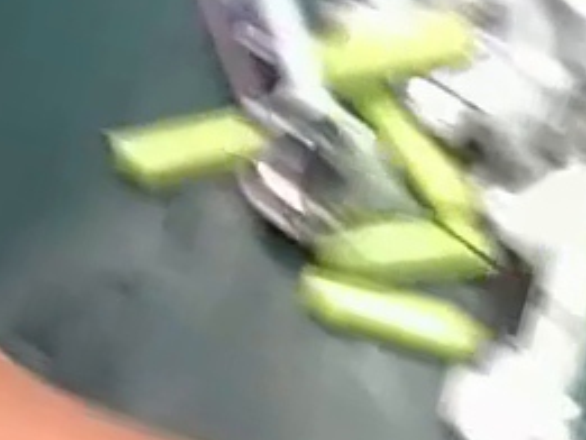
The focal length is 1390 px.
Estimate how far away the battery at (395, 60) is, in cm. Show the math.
Opposite edges: (321, 69), (471, 27)
Physical size ≈ 4.9 cm
Size in pixels = √((471 - 321)² + (69 - 27)²) = 156 px
Distance from the camera = focal length · physical size / size in pixels = 1390 · 4.9 / 156 = 43.7 cm
